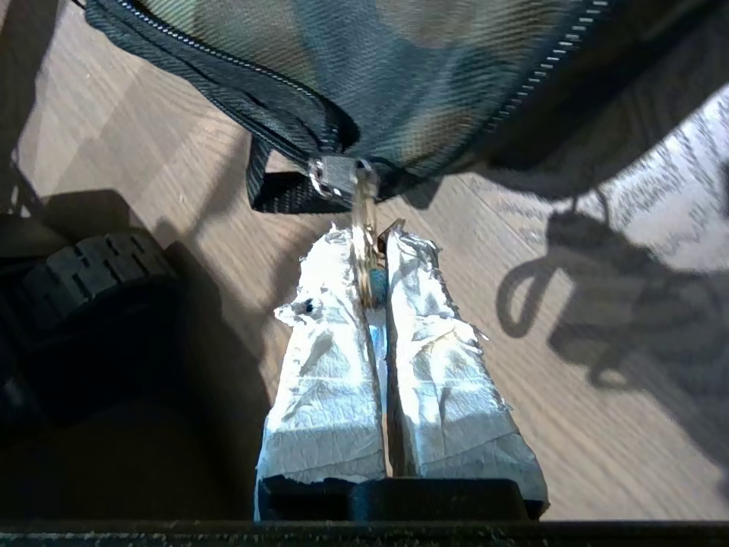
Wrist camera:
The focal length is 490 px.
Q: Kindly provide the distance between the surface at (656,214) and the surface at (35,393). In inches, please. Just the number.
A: 14.8
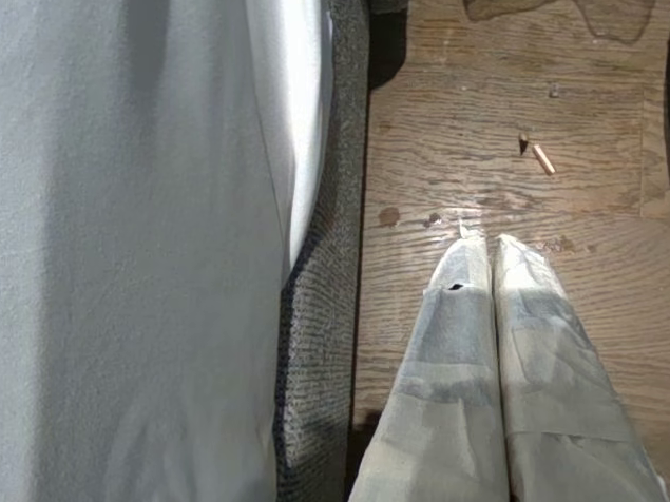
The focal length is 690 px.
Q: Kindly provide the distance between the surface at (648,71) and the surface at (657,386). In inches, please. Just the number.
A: 12.1
